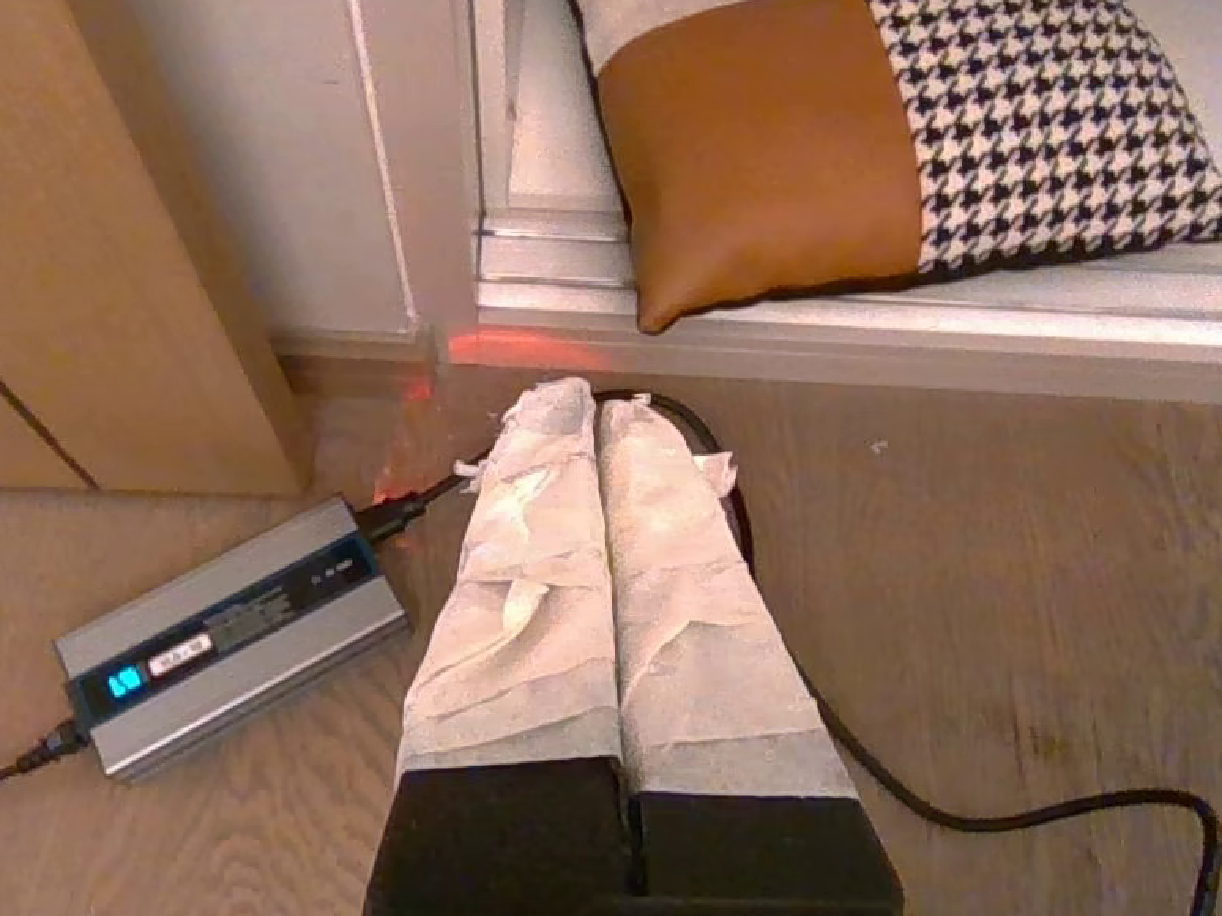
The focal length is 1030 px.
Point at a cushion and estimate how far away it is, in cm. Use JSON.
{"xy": [991, 57], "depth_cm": 70.5}
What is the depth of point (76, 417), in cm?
67.1
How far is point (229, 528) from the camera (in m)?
0.791
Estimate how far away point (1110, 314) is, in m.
0.760
